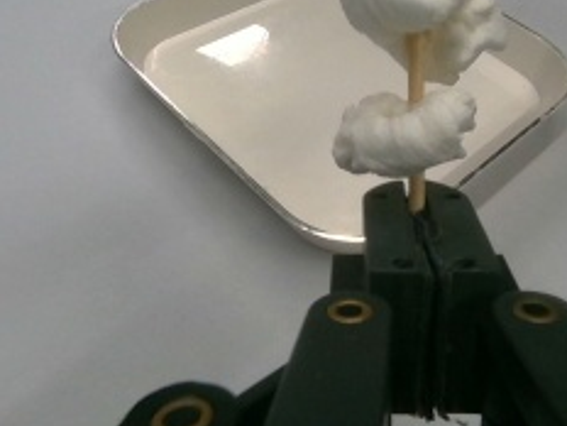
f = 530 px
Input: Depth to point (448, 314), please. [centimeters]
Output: 7.4 centimeters
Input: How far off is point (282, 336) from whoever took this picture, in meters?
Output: 0.159 meters
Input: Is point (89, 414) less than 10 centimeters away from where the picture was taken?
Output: No
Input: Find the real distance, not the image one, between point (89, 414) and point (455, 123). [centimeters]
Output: 12.1 centimeters
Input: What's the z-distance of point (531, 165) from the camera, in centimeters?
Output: 20.1 centimeters
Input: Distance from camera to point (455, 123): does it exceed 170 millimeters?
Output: No
